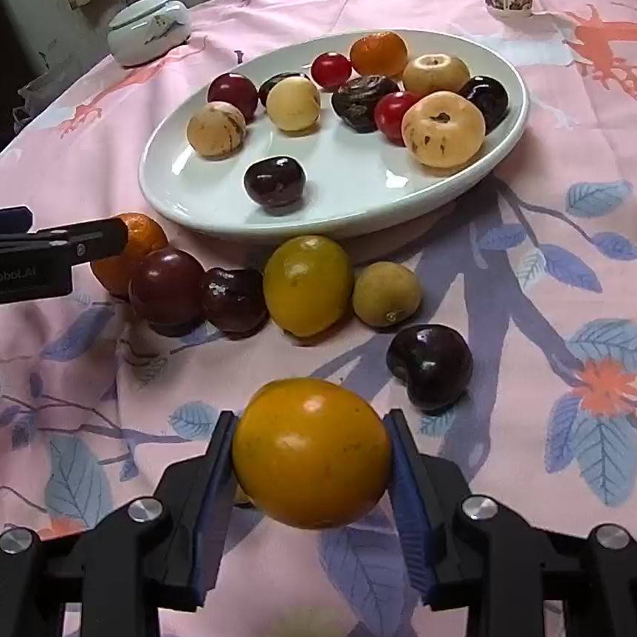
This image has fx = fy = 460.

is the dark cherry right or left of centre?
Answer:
right
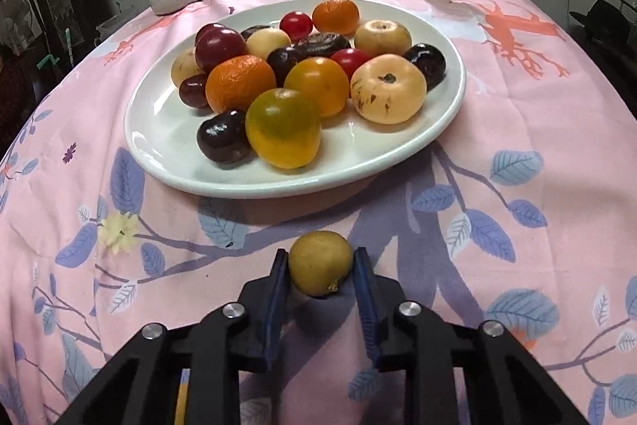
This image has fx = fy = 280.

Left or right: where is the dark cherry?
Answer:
right
